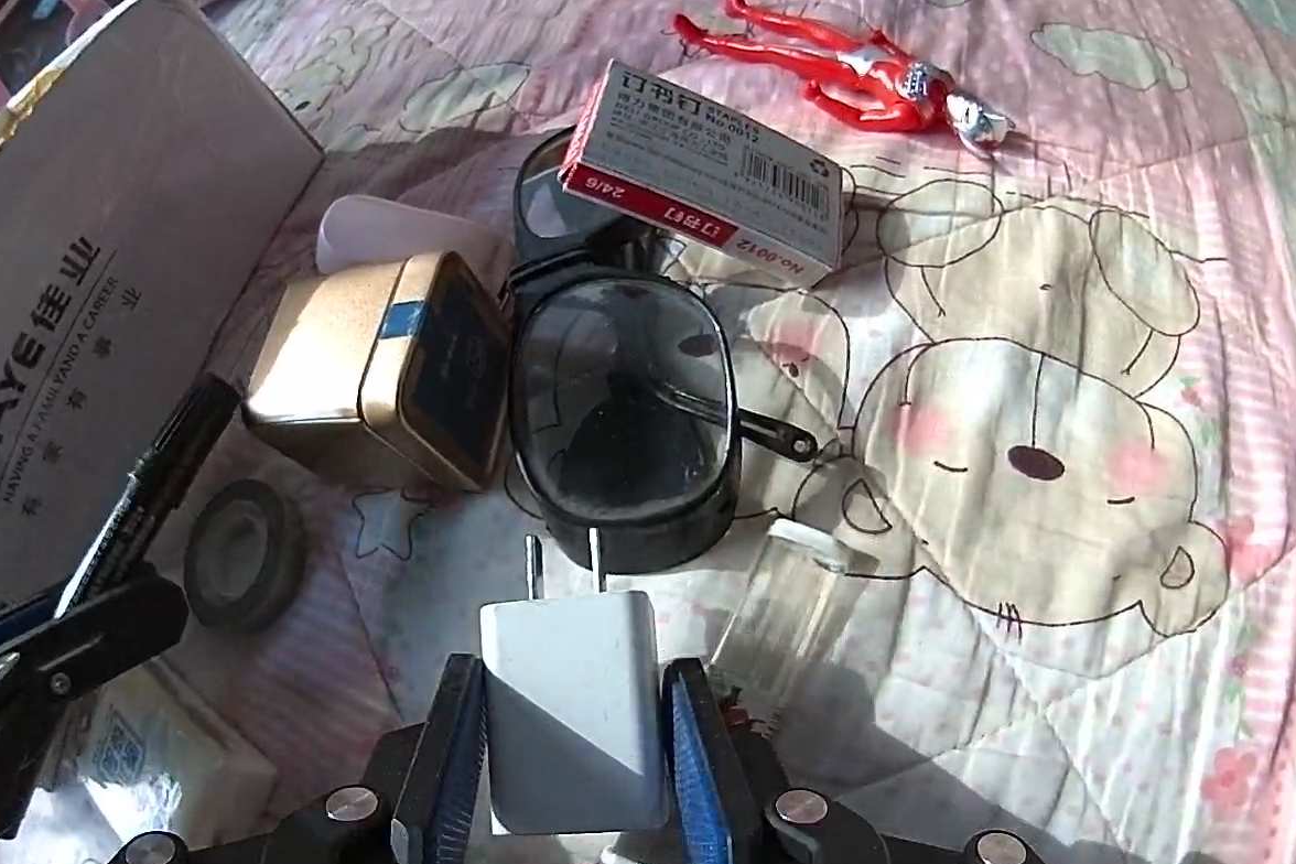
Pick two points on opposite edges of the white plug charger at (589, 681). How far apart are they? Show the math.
Physical size ≈ 2.9 cm
Endpoints: (487, 689), (658, 677)
Apparent size = √((658 - 487)² + (689 - 677)²) = 171 px
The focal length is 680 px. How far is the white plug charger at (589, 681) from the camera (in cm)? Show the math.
Depth = focal length × physical size / apparent size = 680 × 2.9 / 171 = 11.5 cm
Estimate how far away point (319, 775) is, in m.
0.162
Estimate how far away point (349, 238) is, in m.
0.173
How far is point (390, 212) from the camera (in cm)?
17.5
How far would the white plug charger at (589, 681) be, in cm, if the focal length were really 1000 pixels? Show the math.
Depth = focal length × physical size / apparent size = 1000 × 2.9 / 171 = 17.0 cm
